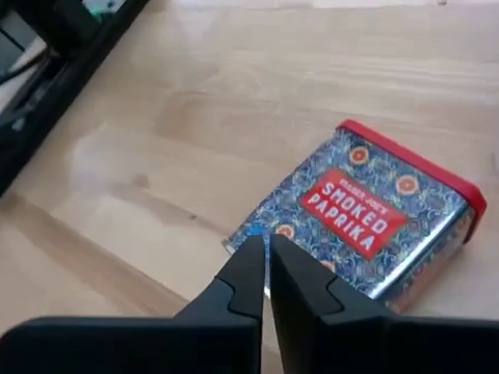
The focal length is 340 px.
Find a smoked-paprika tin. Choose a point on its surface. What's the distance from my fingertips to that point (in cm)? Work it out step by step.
Where the fingertips would meet: at (266, 245), depth ≈ 10.9 cm
Smoked-paprika tin: at (368, 206), depth ≈ 12.8 cm
Ahead = object depth − fingertip depth = 12.8 − 10.9 = 1.9 cm
Right of the fingertips ≈ 4.1 cm
Down from the fingertips ≈ -1.2 cm
Distance = √(ahead² + right² + down²) = √(1.9² + 4.1² + (-1.2)²) = 4.7 cm
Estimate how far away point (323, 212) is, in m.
0.135
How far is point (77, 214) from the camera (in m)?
0.262
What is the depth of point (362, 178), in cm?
13.5
